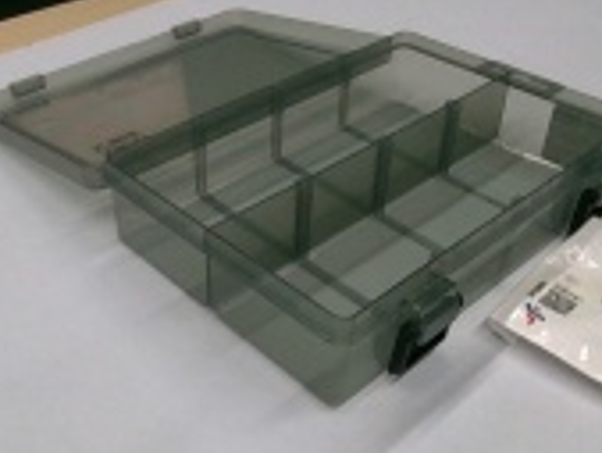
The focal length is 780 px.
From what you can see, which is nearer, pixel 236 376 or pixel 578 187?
pixel 236 376

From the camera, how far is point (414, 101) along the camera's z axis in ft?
1.411

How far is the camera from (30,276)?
304mm

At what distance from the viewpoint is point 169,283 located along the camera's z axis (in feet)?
1.005

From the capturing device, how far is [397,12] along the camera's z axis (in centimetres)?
54.8

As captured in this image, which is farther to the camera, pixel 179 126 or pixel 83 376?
pixel 179 126

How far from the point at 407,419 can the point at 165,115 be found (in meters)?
0.220

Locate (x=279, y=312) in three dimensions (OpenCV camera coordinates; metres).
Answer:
(-0.008, 0.028, 0.263)

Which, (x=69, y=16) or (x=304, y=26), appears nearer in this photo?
(x=304, y=26)

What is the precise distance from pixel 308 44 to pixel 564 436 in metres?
0.283

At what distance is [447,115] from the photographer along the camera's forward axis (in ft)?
1.171

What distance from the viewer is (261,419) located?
25.6 cm

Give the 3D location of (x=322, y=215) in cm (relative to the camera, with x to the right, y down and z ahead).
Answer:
(0.8, -0.5, 32.0)

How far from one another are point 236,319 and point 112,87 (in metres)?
0.204

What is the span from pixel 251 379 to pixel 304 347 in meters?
0.024

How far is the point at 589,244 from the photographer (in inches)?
12.85

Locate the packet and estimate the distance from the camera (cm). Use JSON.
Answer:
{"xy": [600, 333], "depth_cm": 29.0}

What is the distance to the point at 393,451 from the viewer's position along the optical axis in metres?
0.250
